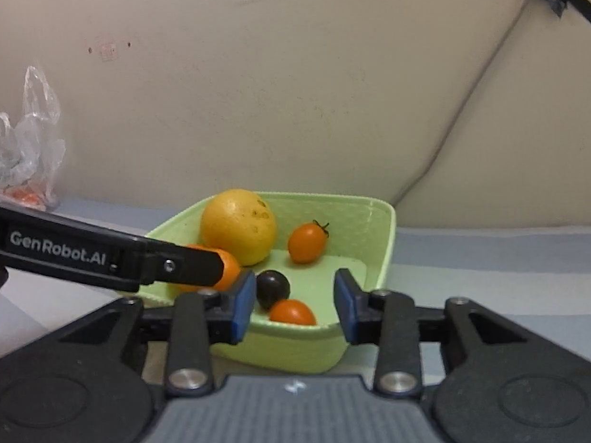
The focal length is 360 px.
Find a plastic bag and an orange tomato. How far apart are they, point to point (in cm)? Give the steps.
Plastic bag: at (18, 161), depth ~ 42.3 cm
Orange tomato: at (306, 243), depth ~ 28.8 cm
Difference across the image ~ 44.4 cm
Depth difference = 42.3 - 28.8 = 13.5 cm
Straight-line distance = sqrt(difference across the image**2 + depth difference**2) = sqrt(44.4**2 + 13.5**2) = 46.4 cm
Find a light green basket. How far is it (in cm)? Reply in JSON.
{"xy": [362, 223], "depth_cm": 29.2}
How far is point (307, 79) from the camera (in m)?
0.337
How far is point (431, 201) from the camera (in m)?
0.345
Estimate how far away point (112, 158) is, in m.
0.457
